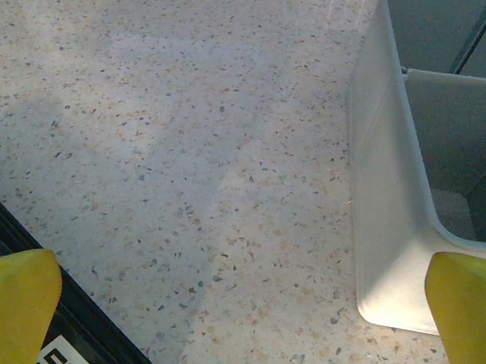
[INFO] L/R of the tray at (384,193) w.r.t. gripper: right
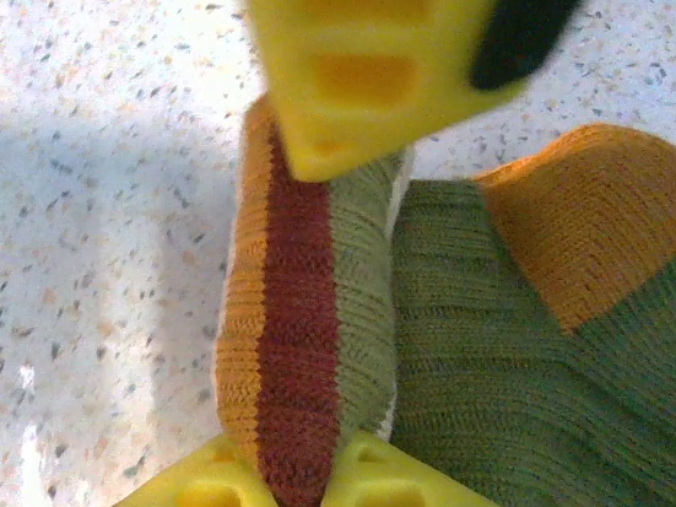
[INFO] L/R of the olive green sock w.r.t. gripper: right
